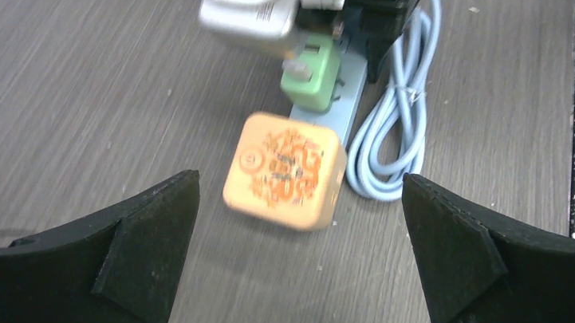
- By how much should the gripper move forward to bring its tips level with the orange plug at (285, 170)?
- About 0.8 inches, forward only.
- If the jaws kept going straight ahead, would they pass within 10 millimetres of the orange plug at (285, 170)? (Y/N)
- N
